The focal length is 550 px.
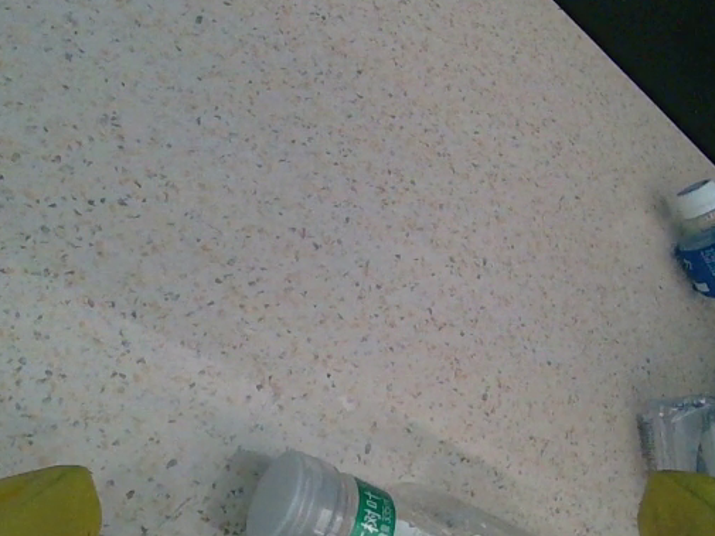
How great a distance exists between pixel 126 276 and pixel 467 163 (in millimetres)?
225

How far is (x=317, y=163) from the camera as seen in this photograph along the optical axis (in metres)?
0.30

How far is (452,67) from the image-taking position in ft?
1.25

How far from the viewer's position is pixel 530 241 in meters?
0.38

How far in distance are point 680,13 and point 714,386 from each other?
30.8 cm

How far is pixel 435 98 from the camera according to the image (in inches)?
14.31

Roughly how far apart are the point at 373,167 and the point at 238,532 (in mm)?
203

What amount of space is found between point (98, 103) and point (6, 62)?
3.7 centimetres

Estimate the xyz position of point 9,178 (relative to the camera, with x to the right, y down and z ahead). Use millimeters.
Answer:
(-140, -36, 222)

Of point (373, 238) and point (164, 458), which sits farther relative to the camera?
point (373, 238)

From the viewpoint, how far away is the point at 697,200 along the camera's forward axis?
1.445 feet

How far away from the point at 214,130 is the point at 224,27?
0.201 feet

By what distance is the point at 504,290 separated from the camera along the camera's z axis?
350mm

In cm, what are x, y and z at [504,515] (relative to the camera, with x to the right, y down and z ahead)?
(8.4, 14.0, 30.4)

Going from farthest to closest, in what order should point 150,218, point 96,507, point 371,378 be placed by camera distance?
point 371,378
point 150,218
point 96,507

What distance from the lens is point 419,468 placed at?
28.4cm

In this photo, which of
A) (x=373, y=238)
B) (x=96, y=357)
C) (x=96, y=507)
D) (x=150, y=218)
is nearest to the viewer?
(x=96, y=507)

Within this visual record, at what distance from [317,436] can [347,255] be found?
9.5 centimetres

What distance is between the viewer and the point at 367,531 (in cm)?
20.7

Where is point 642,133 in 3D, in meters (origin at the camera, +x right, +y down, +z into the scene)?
(0.253, -0.119, 0.492)

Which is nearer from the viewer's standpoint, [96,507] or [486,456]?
[96,507]

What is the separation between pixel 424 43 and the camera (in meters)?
0.37
